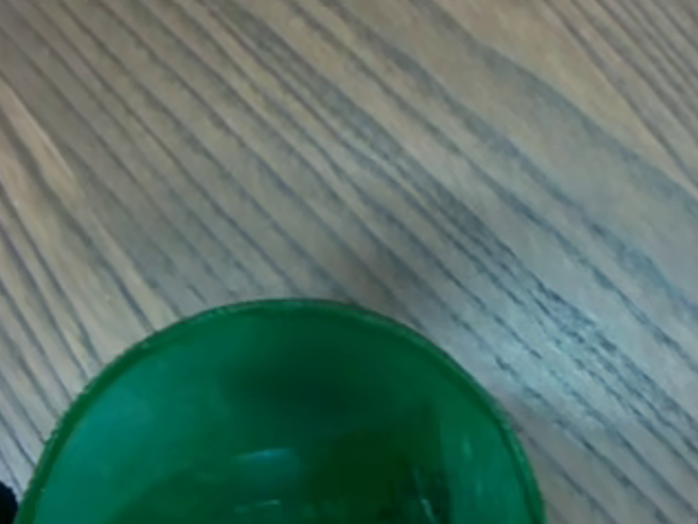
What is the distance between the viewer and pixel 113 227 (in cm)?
17.6

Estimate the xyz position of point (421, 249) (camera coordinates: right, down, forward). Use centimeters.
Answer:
(1.8, -0.3, 17.3)

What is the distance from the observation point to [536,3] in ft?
0.59

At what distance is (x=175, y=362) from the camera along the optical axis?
0.09m

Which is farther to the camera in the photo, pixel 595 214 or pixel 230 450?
pixel 595 214

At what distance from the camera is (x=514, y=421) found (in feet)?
0.55

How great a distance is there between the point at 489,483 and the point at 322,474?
0.78 inches

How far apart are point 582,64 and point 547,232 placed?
4.3 cm

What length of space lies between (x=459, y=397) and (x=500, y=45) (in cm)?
11.9

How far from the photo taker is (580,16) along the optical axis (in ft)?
0.58

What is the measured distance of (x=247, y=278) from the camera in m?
0.17

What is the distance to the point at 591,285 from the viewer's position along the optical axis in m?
0.17

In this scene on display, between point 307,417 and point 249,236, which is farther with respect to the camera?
point 249,236

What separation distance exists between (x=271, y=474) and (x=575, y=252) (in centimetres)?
11.1

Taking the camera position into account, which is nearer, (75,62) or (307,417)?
(307,417)

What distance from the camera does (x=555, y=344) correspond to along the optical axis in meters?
0.17

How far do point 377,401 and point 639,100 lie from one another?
0.13 m

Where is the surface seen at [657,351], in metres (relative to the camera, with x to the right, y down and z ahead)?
(0.074, 0.021, 0.168)

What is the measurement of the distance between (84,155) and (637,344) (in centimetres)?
14.2

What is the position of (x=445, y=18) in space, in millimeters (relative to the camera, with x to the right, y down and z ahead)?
(25, -61, 179)

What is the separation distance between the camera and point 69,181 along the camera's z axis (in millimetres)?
178
